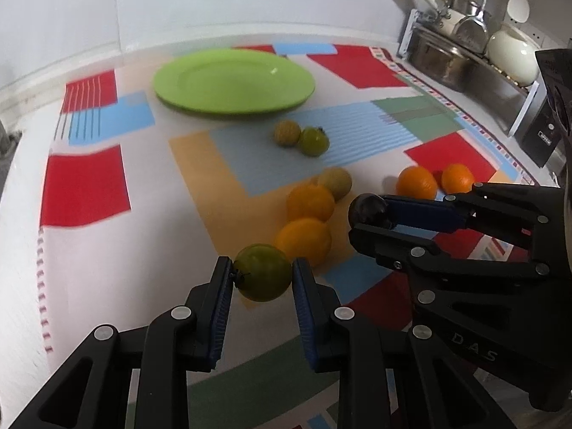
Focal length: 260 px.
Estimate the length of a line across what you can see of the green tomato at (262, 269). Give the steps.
Actual size ~ 2.7 cm
Edges: (262, 243), (262, 302)
Size in the image = 302 - 243 = 59 px
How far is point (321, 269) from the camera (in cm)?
17.0
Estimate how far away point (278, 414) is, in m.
0.106
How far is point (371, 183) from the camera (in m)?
0.233
